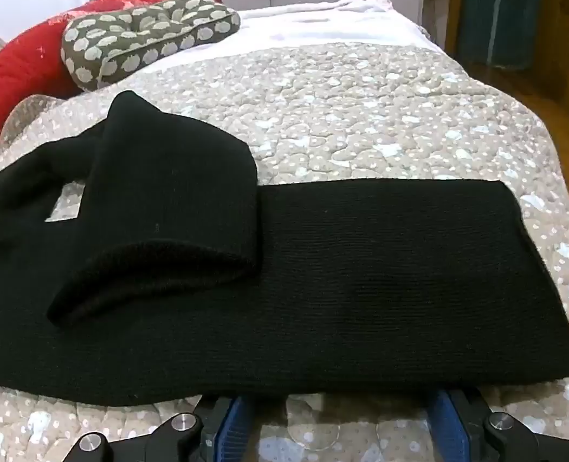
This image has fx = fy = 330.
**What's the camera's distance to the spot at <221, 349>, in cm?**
10.4 cm

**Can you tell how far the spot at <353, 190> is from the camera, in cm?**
14.8 cm

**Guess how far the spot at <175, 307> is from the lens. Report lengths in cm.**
12.1 cm

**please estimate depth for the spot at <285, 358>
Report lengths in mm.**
97 mm

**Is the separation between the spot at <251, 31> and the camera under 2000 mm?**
yes

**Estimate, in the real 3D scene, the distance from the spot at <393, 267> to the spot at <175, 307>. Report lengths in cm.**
8.2 cm

